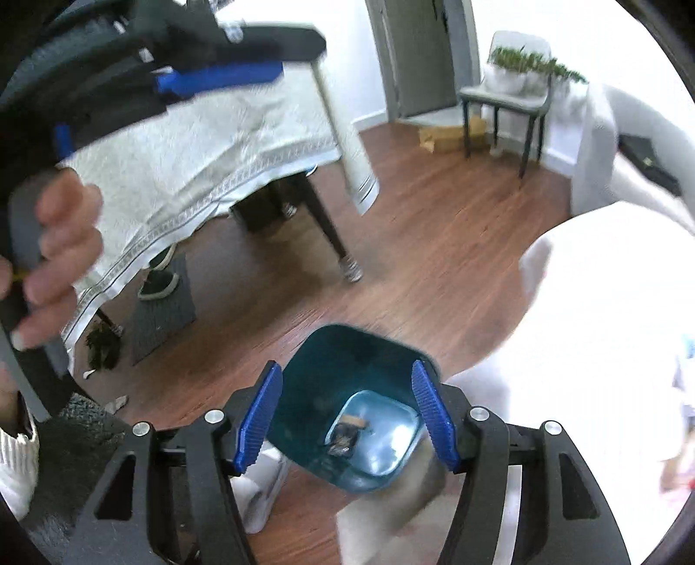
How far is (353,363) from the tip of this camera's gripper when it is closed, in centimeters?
42.2

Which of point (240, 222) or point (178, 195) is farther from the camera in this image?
point (240, 222)

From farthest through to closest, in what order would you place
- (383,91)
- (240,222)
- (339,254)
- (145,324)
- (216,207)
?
(383,91) > (240,222) > (145,324) > (339,254) > (216,207)

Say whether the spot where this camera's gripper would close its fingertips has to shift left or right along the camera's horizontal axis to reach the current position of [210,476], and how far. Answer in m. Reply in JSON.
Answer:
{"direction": "left", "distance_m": 0.036}

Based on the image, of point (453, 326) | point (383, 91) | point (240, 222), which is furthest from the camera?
point (383, 91)

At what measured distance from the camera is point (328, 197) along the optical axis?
1.234m

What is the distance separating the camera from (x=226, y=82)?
0.281 ft

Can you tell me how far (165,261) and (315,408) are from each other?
1.198 metres

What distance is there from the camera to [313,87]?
36.6 cm

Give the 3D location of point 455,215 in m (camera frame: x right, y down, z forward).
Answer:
(0.431, -0.306, 0.970)

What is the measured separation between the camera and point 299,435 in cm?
49.5

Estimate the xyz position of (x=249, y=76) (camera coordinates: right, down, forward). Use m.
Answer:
(-0.046, -0.103, 0.090)

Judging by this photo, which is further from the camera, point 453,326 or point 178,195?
point 453,326

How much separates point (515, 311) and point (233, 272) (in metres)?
1.028

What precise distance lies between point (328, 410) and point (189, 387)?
1.646 ft

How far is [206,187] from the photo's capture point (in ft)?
1.272

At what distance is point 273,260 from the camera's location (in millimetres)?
1012

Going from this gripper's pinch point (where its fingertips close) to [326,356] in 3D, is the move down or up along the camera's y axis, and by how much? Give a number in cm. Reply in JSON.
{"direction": "down", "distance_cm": 8.1}

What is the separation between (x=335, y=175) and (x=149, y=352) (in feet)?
4.164

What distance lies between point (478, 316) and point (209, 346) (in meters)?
0.857

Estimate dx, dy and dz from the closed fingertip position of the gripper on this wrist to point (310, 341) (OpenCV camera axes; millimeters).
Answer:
(-59, 43, 296)

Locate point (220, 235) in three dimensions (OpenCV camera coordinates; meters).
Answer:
(-0.649, -0.294, 1.249)

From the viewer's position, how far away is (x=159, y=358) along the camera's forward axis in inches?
32.72

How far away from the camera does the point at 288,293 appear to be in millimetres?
888

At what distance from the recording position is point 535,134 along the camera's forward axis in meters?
1.036

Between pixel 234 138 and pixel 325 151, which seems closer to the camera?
pixel 234 138

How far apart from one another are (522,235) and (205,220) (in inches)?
39.83
